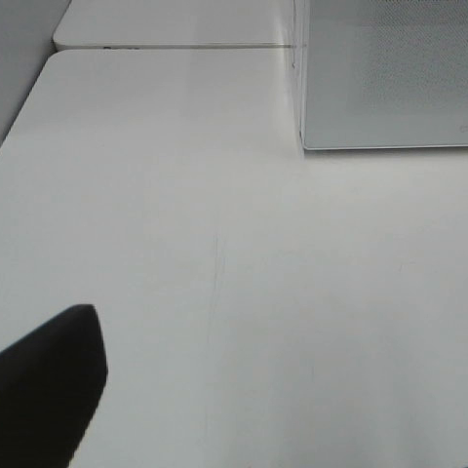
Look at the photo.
[INFO] the microwave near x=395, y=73 L/R of the jaws: right
[INFO] fingertip approach distance the microwave (centimetres): 39.3
